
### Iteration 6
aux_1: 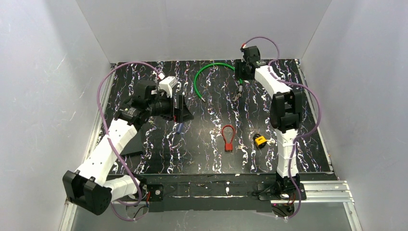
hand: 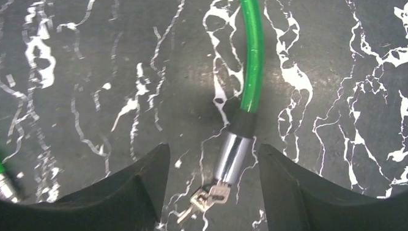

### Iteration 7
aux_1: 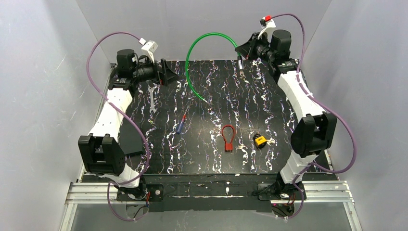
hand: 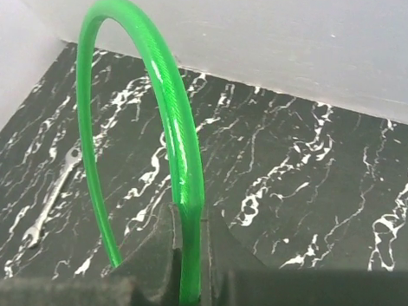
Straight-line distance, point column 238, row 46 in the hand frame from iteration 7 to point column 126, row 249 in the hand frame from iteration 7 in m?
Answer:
That's roughly 0.324 meters.
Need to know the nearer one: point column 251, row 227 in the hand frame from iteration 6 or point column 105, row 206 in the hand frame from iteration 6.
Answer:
I'd say point column 105, row 206 in the hand frame from iteration 6.
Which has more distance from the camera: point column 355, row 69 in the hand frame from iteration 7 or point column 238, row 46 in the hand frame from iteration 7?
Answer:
The more distant is point column 238, row 46 in the hand frame from iteration 7.
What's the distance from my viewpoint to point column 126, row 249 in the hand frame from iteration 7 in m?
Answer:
Roughly 0.520 meters from the viewpoint.
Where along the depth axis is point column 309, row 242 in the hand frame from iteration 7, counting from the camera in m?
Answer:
Around 0.437 meters.
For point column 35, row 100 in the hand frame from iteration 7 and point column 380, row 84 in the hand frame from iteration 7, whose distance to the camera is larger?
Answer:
It would be point column 35, row 100 in the hand frame from iteration 7.
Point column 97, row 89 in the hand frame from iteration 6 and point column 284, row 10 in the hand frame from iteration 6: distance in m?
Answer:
Roughly 0.167 meters in a straight line.
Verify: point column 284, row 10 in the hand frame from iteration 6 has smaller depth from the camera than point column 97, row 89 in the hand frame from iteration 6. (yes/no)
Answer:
yes
